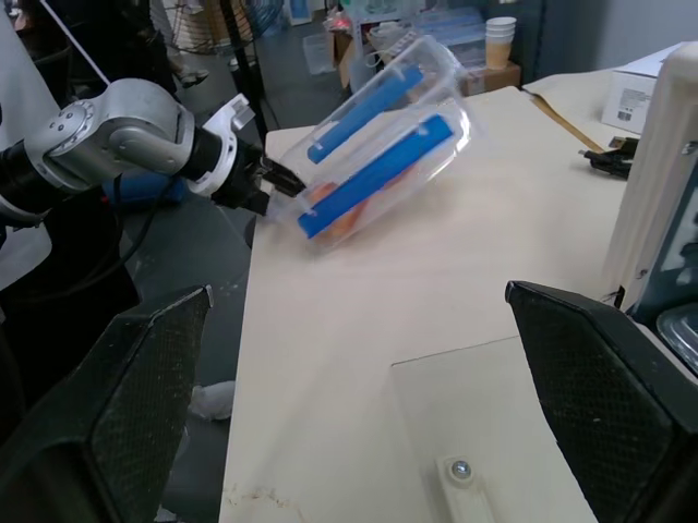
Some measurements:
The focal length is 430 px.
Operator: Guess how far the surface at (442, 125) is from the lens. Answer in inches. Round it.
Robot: 13 inches
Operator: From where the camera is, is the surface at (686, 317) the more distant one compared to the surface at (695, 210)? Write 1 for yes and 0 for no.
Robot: 1
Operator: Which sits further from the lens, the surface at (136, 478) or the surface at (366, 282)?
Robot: the surface at (366, 282)
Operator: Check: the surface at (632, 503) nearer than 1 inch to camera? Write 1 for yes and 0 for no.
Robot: 0
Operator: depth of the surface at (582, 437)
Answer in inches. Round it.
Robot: 3 inches
